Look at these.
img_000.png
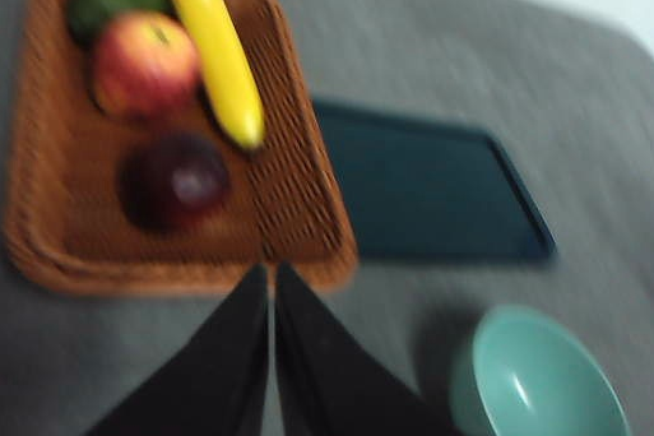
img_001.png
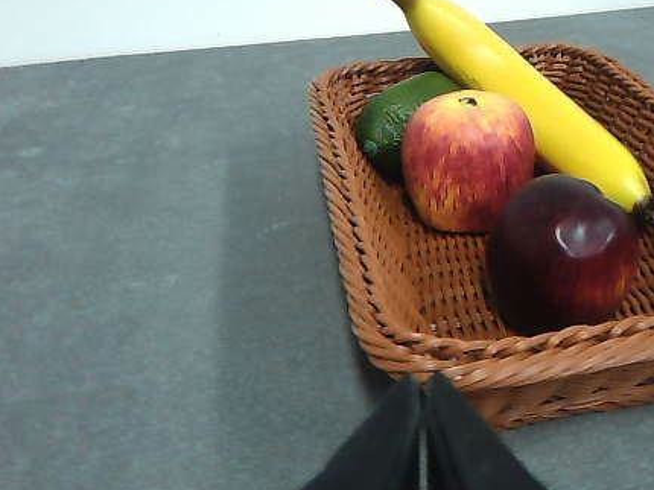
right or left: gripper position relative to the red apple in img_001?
left
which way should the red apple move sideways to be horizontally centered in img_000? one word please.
right
